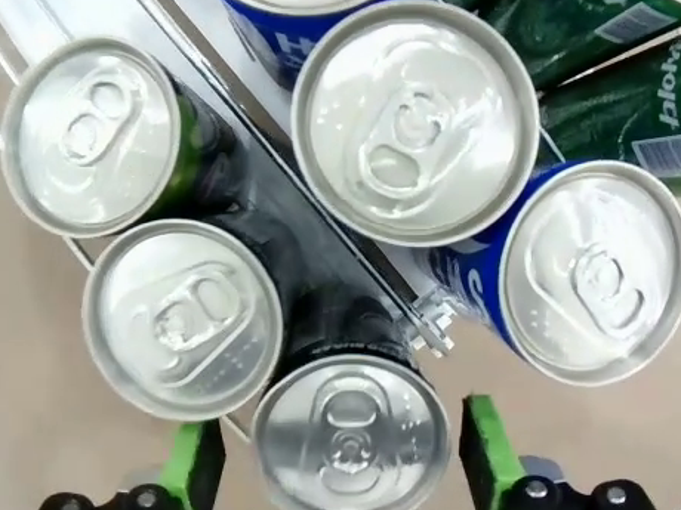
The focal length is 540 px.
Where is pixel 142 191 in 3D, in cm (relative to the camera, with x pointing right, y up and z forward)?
(-4.8, 1.5, 12.4)

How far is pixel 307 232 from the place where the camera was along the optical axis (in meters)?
0.246

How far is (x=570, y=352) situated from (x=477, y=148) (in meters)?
0.052

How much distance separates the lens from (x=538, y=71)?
19.7 centimetres

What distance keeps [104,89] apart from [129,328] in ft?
0.200

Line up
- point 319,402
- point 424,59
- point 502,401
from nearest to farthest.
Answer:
point 424,59 → point 319,402 → point 502,401

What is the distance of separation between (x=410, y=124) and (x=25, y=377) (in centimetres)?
26.3

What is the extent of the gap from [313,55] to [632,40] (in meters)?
0.101

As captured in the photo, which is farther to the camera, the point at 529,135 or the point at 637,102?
the point at 637,102

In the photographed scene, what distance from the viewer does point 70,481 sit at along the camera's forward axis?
0.267 meters

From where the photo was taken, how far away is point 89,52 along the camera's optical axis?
0.389 ft

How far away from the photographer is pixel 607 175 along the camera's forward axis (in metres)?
0.107

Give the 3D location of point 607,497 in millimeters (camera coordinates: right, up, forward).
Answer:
(58, -53, 97)

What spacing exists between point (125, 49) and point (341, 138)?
0.062m

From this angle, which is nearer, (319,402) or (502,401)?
(319,402)

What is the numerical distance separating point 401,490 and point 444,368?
0.130 meters

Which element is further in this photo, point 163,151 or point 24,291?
point 24,291

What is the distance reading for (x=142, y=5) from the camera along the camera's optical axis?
232 mm

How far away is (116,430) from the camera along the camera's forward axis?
263 millimetres

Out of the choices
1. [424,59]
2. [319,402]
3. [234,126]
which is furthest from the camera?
[234,126]

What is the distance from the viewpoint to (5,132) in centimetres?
11.7

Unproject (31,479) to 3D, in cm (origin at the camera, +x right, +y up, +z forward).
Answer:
(-18.9, -13.8, 26.7)

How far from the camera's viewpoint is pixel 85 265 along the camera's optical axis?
0.252 m
